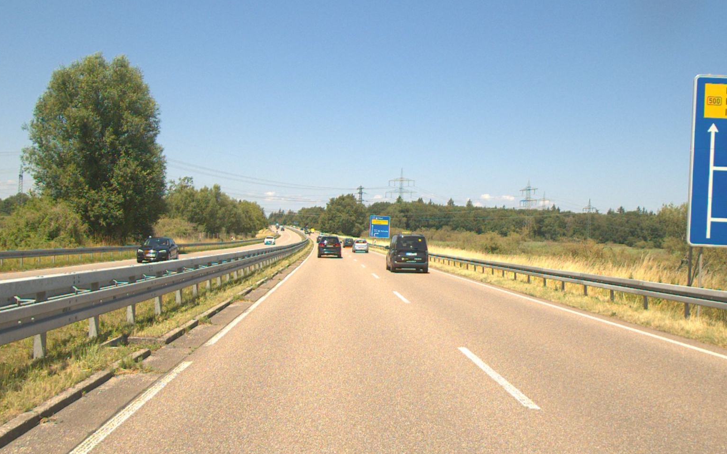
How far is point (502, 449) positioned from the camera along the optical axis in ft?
18.4

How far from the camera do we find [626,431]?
6230 mm

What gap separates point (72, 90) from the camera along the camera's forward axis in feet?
190

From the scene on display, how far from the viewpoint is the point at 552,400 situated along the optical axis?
7418 millimetres

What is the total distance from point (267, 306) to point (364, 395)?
977 centimetres

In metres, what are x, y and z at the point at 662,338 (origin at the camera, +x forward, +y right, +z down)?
(12.50, 4.88, 1.74)

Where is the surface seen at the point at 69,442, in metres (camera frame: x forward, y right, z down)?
(5.59, -2.17, 1.52)

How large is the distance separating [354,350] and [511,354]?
84.3 inches

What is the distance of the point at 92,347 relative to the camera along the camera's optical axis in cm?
912

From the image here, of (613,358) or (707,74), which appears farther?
(707,74)

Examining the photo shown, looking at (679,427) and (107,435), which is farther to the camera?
(679,427)

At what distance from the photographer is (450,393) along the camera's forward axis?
7518 mm

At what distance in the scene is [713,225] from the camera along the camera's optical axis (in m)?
16.5

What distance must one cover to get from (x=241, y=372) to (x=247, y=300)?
9.86 m

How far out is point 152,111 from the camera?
61.9 m

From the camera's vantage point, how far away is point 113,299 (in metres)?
10.7

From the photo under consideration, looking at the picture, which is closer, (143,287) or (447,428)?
(447,428)

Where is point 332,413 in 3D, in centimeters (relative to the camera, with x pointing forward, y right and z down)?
(659, -27, 155)

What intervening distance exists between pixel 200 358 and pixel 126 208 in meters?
55.8

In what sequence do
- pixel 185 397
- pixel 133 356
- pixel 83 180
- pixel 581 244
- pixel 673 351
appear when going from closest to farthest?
1. pixel 185 397
2. pixel 133 356
3. pixel 673 351
4. pixel 83 180
5. pixel 581 244

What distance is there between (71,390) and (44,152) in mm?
58255

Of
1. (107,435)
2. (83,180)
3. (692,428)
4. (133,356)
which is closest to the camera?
(107,435)

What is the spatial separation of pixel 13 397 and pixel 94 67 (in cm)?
5628
